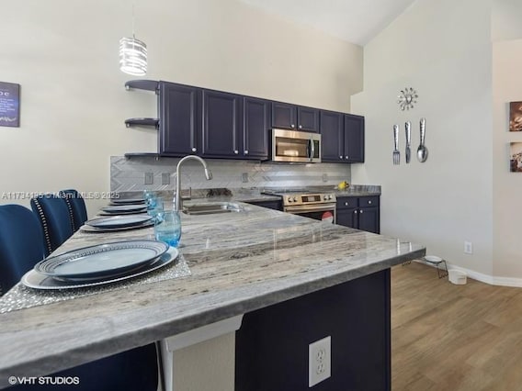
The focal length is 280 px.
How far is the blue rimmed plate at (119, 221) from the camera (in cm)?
137.1
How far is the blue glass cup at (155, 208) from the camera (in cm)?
169.5
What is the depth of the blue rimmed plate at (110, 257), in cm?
72.9
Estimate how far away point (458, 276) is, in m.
2.857
